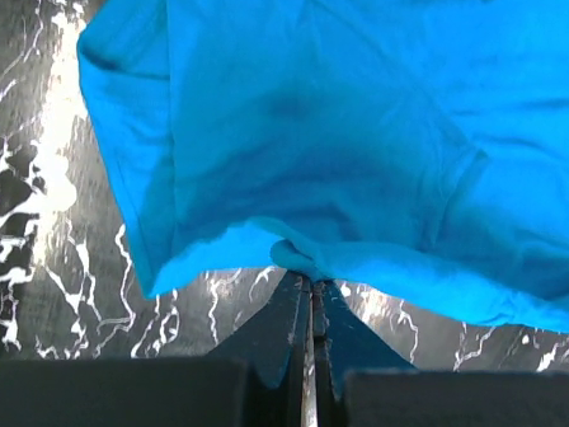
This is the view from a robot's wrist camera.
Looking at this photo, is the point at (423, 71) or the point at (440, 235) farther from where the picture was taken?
the point at (440, 235)
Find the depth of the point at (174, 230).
29.0 cm
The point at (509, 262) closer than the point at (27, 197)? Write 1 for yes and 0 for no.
0
